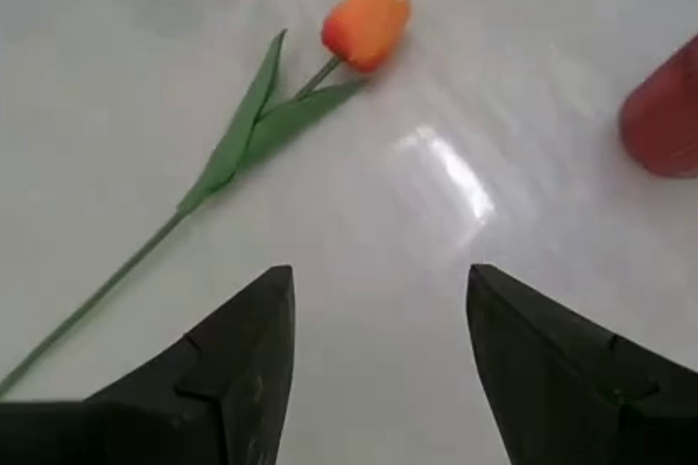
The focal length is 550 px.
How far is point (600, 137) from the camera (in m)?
0.262
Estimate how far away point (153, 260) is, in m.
0.277
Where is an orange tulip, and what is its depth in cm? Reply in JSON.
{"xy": [365, 22], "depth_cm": 25.8}
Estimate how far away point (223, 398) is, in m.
0.060
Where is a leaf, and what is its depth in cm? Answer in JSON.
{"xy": [228, 153], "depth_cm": 27.1}
